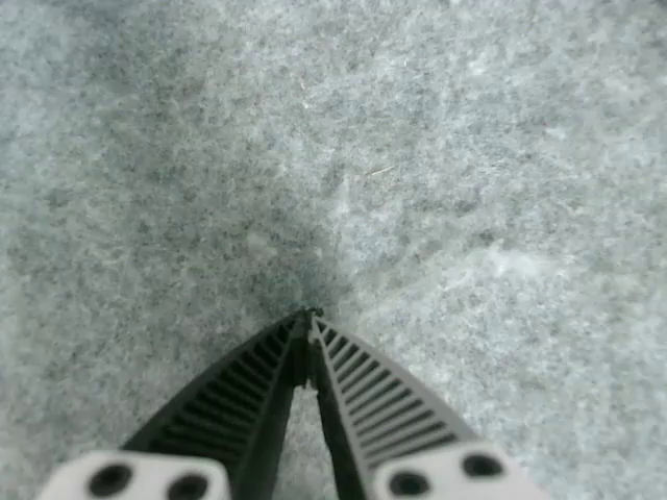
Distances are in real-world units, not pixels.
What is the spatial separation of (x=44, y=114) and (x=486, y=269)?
0.14 meters

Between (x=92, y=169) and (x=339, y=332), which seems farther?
(x=92, y=169)

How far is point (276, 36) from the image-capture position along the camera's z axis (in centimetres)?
14.8

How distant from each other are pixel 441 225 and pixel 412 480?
8.3 centimetres

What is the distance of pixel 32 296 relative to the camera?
14.1 centimetres

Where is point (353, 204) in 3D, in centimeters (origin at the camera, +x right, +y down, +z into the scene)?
(0.6, -1.4, 14.2)

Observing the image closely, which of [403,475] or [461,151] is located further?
[461,151]

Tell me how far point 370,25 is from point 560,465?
0.14 metres

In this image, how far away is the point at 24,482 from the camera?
0.440 ft

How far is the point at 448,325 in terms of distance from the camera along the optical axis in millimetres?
139

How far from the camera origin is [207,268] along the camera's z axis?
14.1cm

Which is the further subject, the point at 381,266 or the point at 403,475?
the point at 381,266

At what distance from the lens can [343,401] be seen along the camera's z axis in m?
0.09

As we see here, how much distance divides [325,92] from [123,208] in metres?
0.07

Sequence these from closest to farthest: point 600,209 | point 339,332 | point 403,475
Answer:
point 403,475 < point 339,332 < point 600,209

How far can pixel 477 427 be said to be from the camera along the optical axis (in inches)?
5.36

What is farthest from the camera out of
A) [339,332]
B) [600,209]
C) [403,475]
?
[600,209]

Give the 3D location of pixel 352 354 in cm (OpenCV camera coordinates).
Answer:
(0.5, 2.5, 11.2)

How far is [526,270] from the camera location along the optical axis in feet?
0.45

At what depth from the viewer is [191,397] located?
0.09 meters

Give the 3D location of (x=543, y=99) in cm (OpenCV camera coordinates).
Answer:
(6.3, -4.6, 14.3)

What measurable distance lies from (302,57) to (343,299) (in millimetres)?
76

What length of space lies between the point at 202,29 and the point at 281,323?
98 mm
